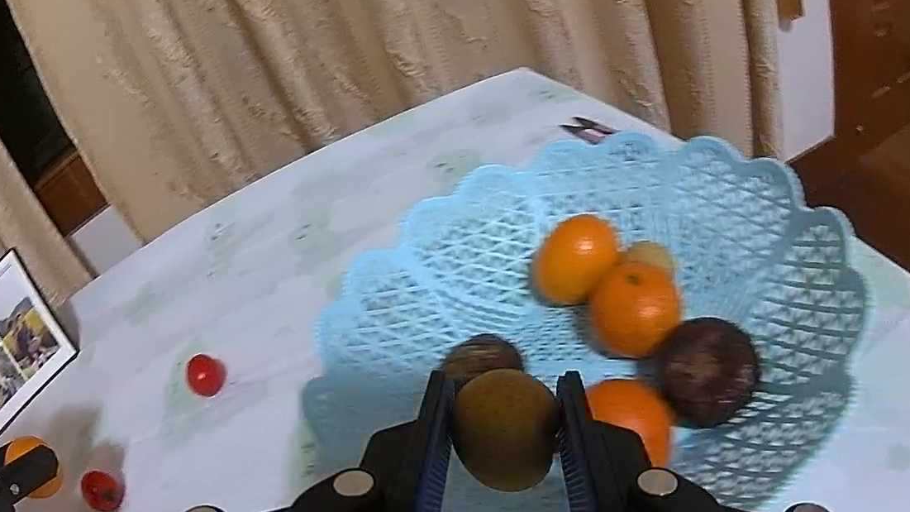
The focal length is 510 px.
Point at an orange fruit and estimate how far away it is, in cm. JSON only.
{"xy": [581, 251], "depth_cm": 22.5}
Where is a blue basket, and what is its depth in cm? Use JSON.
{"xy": [760, 261], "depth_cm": 19.7}
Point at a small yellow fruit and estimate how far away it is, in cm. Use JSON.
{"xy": [655, 254], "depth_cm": 22.0}
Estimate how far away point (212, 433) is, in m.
0.255
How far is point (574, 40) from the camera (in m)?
0.768
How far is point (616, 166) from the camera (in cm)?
25.3
